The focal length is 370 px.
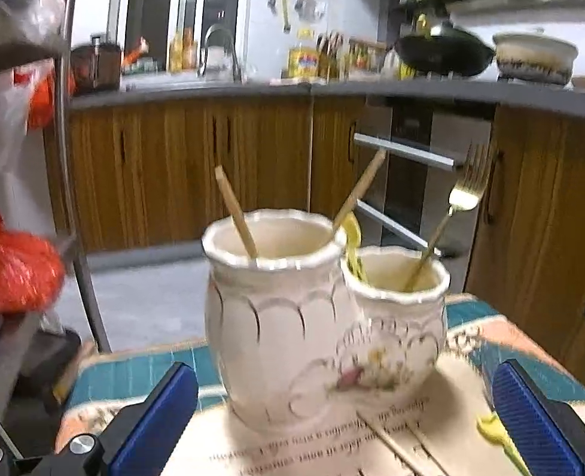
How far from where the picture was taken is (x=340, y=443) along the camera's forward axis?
21.9cm

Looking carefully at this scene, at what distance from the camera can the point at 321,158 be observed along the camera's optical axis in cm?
155.0

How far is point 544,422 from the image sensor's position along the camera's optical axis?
0.067m

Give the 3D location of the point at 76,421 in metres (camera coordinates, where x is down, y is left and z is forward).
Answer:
(0.133, 0.170, 0.220)

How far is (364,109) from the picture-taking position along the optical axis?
1139mm

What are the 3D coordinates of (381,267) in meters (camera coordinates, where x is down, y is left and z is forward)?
(0.022, -0.068, 0.278)

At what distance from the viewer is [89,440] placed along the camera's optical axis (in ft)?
0.222

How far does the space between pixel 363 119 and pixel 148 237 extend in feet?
3.412

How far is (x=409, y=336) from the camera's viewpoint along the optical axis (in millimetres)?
221

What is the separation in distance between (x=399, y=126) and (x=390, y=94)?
0.350ft

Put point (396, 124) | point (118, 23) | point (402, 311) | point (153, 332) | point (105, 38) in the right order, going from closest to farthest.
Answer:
1. point (402, 311)
2. point (396, 124)
3. point (153, 332)
4. point (105, 38)
5. point (118, 23)

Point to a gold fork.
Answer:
[457,208]

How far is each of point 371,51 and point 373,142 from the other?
102.9cm

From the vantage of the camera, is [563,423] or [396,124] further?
[396,124]

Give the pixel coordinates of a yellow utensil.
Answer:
[354, 238]

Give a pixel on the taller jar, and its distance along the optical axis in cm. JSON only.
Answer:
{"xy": [275, 328], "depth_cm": 18.8}

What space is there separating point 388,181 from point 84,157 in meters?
1.218

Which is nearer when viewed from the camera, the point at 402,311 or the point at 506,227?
the point at 402,311

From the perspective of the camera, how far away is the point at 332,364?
0.672ft

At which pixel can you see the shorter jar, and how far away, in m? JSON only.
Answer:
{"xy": [401, 328], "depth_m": 0.220}

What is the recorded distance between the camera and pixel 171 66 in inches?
72.83
